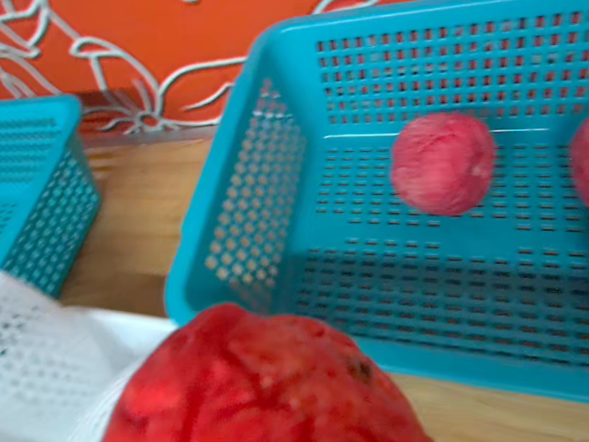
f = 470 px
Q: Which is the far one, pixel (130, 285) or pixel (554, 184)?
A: pixel (130, 285)
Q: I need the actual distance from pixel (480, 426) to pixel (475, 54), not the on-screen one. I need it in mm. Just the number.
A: 247
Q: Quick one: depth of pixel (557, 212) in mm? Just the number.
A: 362
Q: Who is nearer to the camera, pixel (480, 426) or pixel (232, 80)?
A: pixel (480, 426)
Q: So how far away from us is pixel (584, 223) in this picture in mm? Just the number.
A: 351
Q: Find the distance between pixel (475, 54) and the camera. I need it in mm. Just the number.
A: 372
